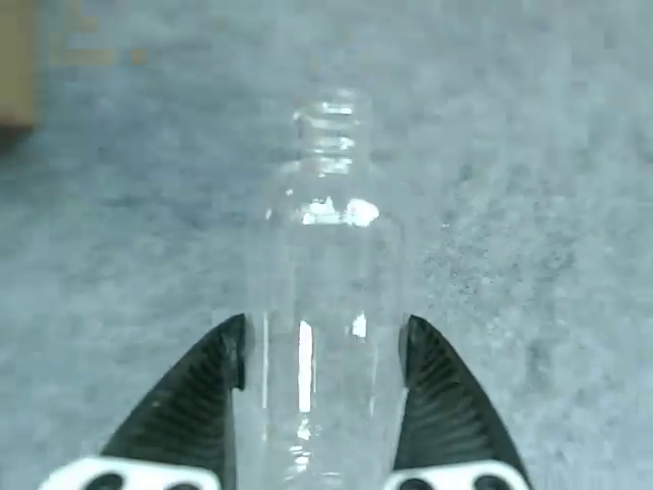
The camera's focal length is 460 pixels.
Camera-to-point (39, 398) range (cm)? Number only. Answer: 17.1
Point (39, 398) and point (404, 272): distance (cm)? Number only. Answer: 14.6
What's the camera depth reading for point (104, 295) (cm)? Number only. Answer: 17.1
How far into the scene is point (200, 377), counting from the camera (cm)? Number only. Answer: 9.7
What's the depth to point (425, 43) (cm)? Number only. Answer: 18.0
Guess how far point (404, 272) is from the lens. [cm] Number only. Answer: 18.7
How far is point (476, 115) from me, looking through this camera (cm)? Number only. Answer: 18.6
